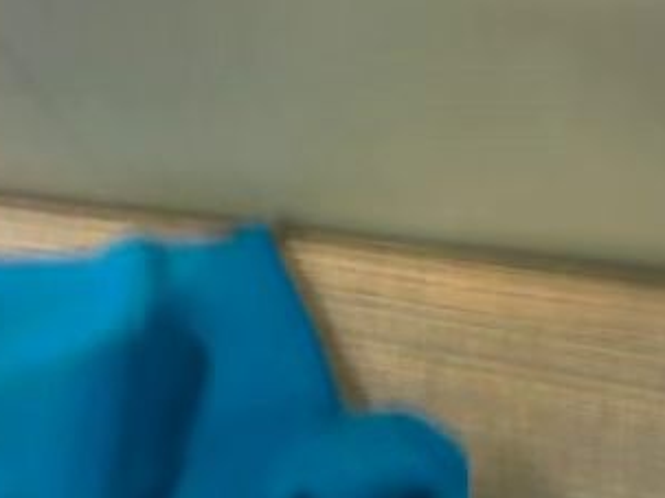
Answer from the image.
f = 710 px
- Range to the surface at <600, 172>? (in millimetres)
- ~170 millimetres
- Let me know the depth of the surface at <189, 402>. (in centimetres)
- ~21.6 centimetres
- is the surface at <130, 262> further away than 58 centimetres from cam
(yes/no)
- no
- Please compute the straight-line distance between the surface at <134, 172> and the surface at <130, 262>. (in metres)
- ~0.033 metres
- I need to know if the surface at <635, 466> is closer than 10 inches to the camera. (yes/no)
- yes
